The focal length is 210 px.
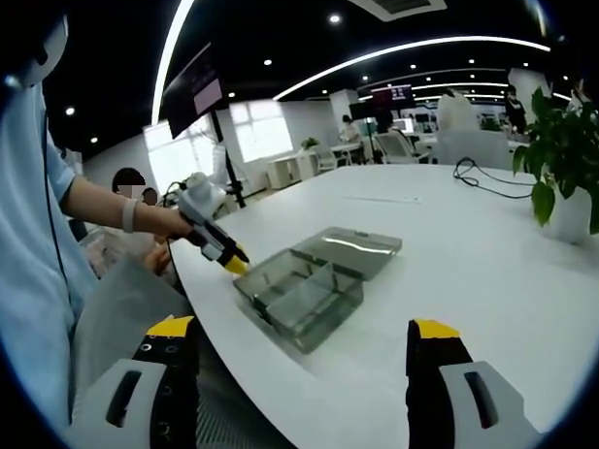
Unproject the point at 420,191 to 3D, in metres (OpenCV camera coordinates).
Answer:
(0.397, -0.111, 0.585)

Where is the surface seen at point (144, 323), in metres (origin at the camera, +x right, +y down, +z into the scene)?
(-0.235, 0.146, 0.216)

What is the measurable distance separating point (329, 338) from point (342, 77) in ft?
19.446

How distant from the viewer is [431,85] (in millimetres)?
3857

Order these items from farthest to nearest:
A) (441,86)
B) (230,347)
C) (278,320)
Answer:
(441,86), (230,347), (278,320)

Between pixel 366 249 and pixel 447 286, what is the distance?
0.487 ft

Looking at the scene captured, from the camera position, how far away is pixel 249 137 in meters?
5.001

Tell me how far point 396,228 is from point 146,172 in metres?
5.222

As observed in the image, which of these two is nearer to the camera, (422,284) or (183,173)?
(422,284)

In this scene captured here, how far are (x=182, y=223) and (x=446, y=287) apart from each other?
16.76 inches

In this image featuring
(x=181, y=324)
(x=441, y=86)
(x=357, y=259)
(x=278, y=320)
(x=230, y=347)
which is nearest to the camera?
(x=181, y=324)

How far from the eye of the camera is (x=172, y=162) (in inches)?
160.60

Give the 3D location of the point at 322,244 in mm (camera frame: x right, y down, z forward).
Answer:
(43, 38, 381)

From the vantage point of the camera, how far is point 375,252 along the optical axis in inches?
12.45

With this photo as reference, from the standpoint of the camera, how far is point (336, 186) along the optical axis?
34.85 inches

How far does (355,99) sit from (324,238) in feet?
20.419

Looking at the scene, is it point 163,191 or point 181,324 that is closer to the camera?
point 181,324

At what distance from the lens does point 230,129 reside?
185.43 inches

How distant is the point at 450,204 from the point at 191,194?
0.603m

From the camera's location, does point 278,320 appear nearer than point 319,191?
Yes

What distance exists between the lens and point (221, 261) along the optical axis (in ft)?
1.108

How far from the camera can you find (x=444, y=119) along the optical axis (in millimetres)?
1601

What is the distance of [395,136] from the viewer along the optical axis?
1893 mm
